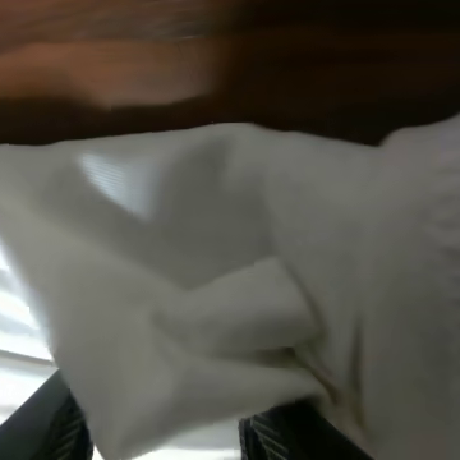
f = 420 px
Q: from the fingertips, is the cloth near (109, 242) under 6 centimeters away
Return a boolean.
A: True
